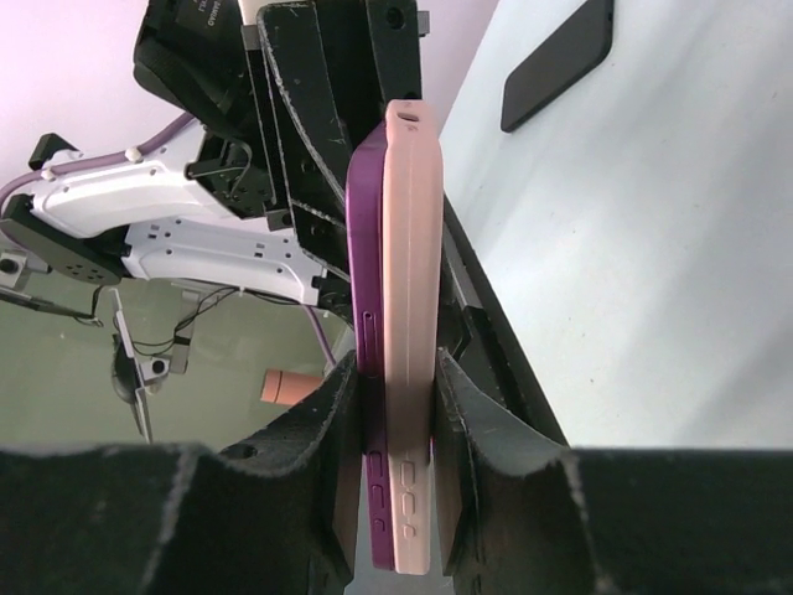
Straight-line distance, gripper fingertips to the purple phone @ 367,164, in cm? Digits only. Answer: 6.5
